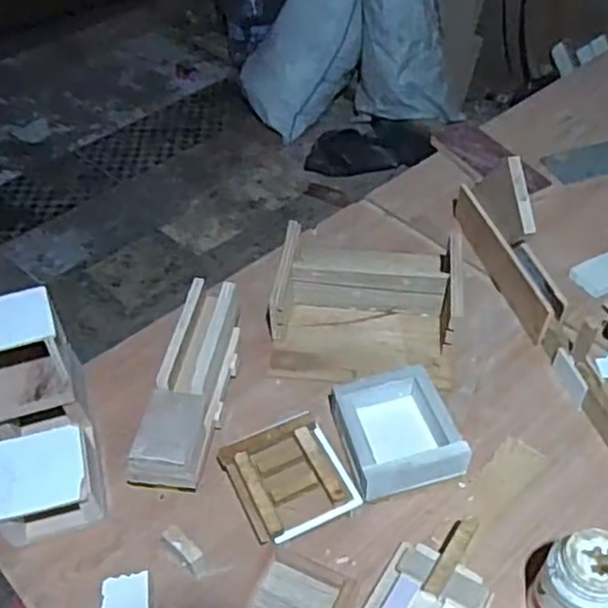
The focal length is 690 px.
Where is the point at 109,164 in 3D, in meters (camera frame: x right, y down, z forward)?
(-0.677, -0.479, 2.496)

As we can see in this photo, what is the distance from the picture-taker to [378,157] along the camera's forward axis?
2.42m

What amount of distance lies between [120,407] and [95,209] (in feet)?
5.05

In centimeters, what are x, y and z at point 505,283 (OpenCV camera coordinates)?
(30.7, -3.0, 105.2)

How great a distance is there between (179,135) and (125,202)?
42.7cm

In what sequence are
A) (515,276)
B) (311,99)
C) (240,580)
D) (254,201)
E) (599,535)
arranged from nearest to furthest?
(599,535) < (240,580) < (515,276) < (254,201) < (311,99)

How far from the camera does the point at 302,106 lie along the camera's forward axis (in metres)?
2.60

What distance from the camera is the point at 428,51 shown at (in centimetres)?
244.2

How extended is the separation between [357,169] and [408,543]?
180.6 centimetres

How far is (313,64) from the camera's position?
101.32 inches

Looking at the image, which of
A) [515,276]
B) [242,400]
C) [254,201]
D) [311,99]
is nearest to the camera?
[242,400]

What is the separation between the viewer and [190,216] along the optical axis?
2.31m

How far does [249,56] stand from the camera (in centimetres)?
269.3

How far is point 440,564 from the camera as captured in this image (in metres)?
0.71

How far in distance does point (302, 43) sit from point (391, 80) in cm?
34.1

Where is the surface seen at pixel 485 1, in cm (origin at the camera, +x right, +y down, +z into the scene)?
(66.2, -108.9, 261.3)

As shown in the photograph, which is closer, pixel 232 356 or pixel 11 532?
pixel 11 532

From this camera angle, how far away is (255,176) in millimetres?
2474

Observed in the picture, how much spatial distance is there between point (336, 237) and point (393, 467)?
1.566 feet

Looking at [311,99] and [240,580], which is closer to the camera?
[240,580]

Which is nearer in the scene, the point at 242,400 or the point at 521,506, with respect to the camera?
the point at 521,506

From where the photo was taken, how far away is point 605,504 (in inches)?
31.56

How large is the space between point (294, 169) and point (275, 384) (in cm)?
165.1
